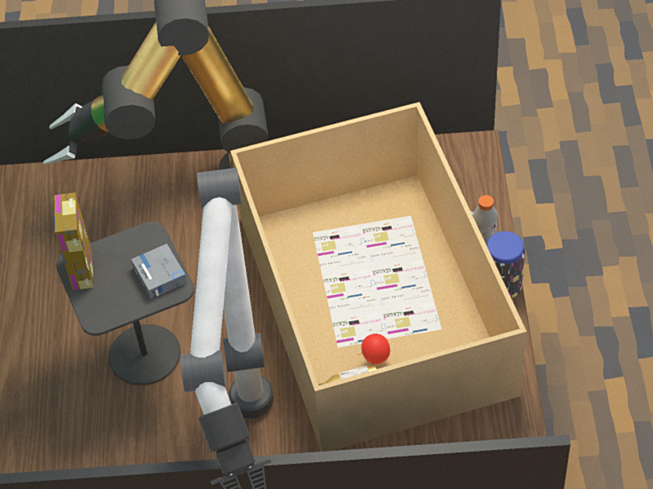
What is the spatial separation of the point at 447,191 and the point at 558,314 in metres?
1.09

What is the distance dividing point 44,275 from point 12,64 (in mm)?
478

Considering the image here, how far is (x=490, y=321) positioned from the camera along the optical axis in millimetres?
3001

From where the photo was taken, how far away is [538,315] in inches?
159.80

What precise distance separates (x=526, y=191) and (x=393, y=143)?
1188 millimetres

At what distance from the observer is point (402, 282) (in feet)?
10.30

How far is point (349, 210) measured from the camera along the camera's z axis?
3.26 meters

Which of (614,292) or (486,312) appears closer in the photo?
(486,312)

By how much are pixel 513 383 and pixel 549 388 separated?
1030mm

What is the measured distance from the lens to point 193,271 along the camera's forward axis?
318.8 centimetres

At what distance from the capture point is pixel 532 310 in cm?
407.1

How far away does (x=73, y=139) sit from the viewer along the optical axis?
308.9 cm

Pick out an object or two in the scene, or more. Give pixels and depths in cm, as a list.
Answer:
- box (158, 270): 282.4 cm

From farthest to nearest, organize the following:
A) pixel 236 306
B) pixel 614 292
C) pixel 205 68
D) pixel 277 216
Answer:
pixel 614 292 → pixel 277 216 → pixel 205 68 → pixel 236 306

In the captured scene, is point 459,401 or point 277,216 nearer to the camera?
point 459,401

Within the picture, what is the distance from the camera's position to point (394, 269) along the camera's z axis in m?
3.16

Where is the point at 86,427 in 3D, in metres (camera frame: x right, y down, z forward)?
(-0.464, 0.353, 2.971)

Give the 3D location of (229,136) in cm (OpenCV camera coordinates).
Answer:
(-19.8, -22.2, 315.5)
